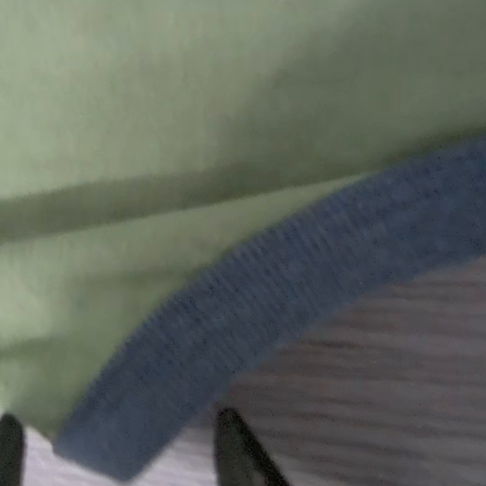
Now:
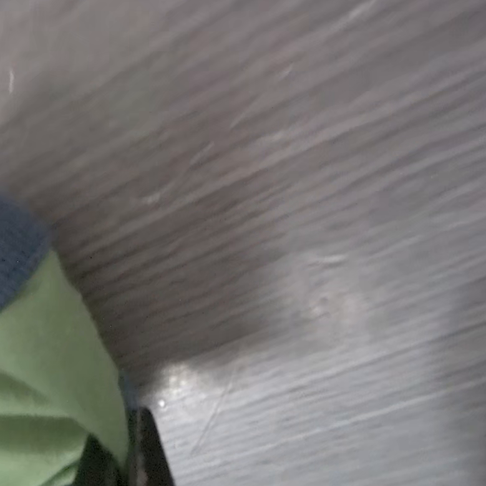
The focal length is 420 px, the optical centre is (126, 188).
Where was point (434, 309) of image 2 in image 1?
out of view
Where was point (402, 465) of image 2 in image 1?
out of view
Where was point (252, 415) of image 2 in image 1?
out of view
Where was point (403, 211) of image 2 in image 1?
out of view
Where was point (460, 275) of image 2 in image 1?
out of view
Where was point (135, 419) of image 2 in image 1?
on the gripper
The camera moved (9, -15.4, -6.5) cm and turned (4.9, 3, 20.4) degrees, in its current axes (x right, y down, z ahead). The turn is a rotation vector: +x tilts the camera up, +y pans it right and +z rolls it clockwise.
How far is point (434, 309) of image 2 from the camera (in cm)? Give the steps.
In image 1: out of view, so can't triangulate
Depth ≈ 9.5 cm
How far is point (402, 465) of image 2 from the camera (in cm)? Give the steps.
In image 1: out of view, so can't triangulate
Depth ≈ 10.5 cm
